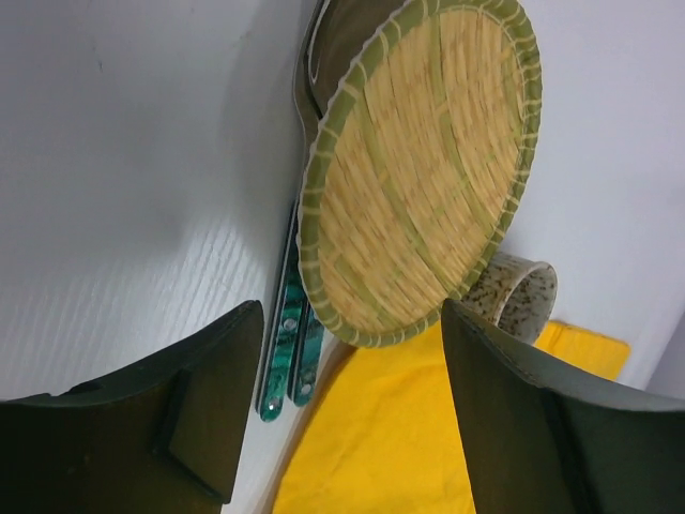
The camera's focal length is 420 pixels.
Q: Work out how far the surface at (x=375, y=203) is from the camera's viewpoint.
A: Depth: 19.5 cm.
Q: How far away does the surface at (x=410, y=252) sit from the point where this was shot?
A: Depth: 22.8 cm.
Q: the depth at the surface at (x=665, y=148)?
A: The camera is 42.8 cm from the surface at (x=665, y=148).
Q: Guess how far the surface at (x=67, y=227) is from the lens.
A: 13.9 cm or so.
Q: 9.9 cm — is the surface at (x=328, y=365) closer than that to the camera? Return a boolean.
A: false
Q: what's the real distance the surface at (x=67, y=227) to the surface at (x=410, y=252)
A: They're about 15.6 cm apart.
